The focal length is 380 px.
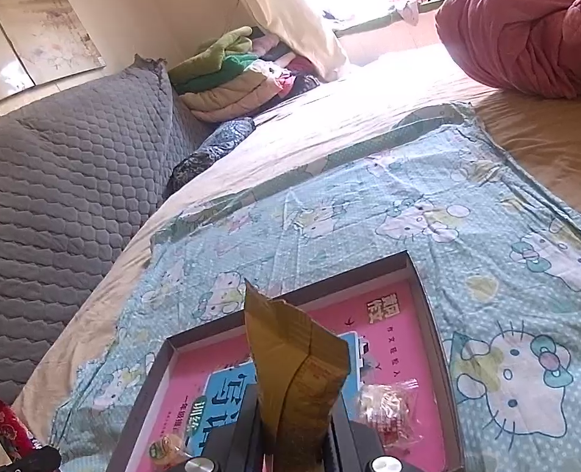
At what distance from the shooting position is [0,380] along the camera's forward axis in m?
0.540

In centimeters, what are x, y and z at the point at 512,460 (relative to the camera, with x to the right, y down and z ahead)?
(13.3, 12.6, 16.3)

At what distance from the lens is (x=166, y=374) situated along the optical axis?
1.320ft

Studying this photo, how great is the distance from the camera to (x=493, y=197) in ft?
1.350

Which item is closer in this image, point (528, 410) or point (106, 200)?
point (528, 410)

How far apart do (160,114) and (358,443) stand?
1679 millimetres

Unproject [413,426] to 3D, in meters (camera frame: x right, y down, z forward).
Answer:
(0.082, 0.122, 0.213)

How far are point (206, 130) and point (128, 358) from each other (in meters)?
1.588

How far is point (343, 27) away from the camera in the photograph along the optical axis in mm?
2544

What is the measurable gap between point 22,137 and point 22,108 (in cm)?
23.2

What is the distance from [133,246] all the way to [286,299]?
0.686 m

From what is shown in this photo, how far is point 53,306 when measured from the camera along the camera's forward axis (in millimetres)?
742

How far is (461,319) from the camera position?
28.2cm

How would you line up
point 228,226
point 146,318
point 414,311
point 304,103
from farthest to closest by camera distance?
point 304,103
point 228,226
point 146,318
point 414,311

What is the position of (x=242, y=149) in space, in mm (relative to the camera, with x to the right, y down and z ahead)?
(-165, -303, 1270)

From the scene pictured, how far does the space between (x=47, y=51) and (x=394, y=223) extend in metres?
1.714

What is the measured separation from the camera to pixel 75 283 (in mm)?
833

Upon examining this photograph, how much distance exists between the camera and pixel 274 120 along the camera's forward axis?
1492 millimetres

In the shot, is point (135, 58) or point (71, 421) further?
point (135, 58)

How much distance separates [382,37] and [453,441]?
2885 mm

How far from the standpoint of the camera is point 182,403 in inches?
14.02

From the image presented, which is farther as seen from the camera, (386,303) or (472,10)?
(472,10)

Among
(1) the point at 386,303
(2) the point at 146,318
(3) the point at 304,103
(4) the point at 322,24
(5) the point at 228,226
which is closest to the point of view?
(1) the point at 386,303
